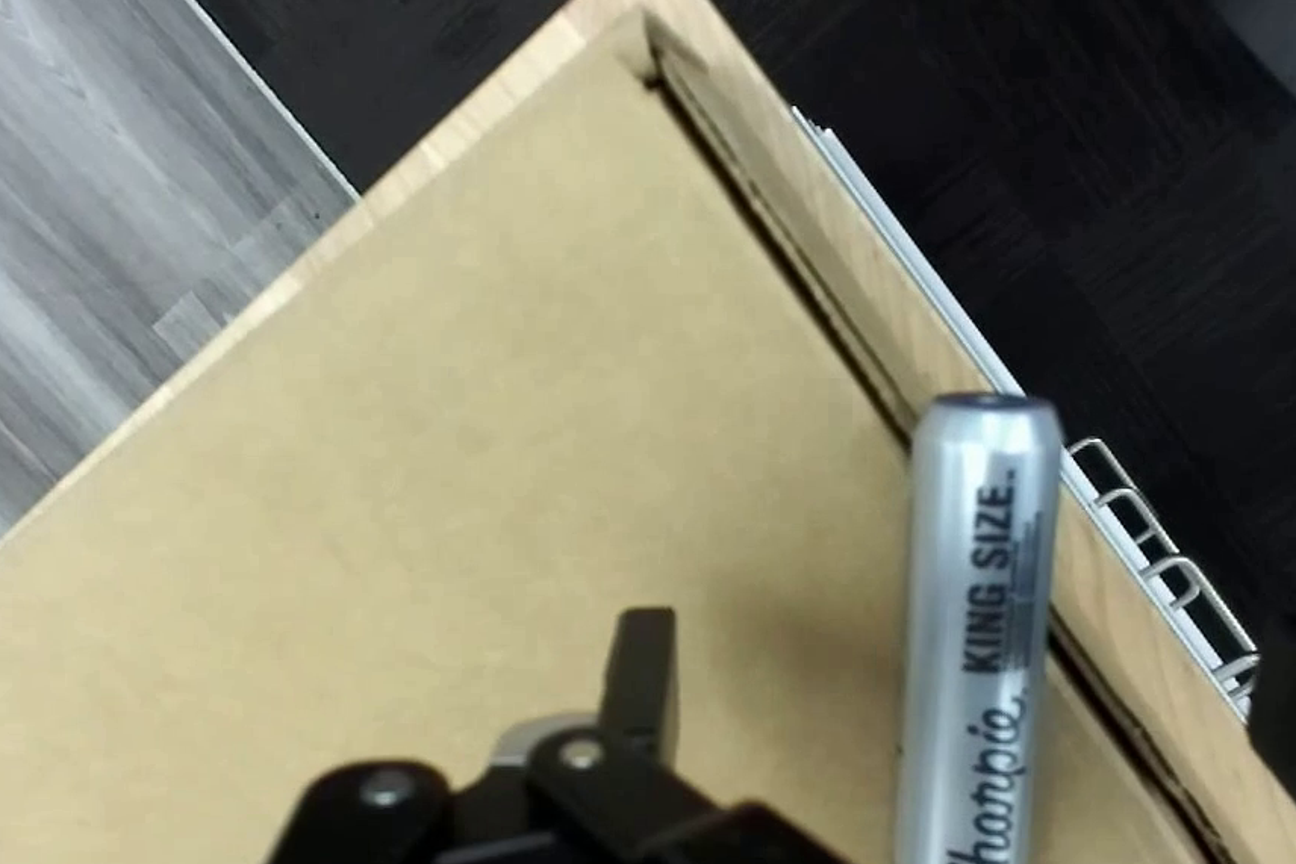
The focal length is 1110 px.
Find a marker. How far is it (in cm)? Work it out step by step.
Position in the image: (987, 447)
Edge pixels: (906, 645), (1045, 651)
Size in the image = √((1045 - 906)² + (651 - 645)²) = 139 px
Real size ≈ 2.0 cm
Depth = focal length × real size / size in the image = 1110 × 2.0 / 139 = 16.0 cm
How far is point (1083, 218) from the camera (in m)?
1.042
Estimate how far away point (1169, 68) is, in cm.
99.6
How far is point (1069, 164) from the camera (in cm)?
102.9
